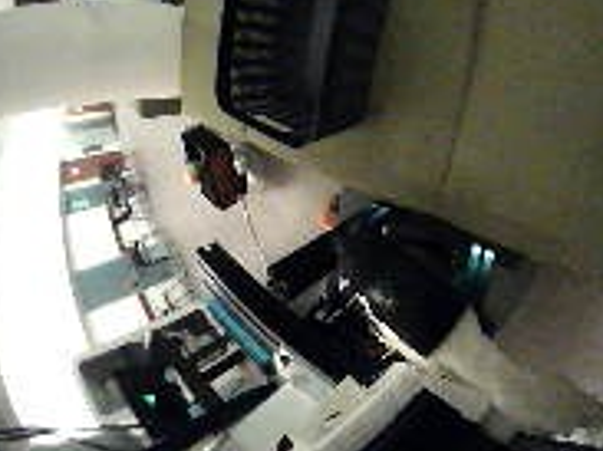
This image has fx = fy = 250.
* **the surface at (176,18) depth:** 97.9 cm
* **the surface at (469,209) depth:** 34.4 cm
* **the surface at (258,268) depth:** 205.2 cm
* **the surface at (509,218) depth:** 30.1 cm
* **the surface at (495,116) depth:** 25.5 cm
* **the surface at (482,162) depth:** 29.8 cm
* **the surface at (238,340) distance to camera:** 47.4 cm
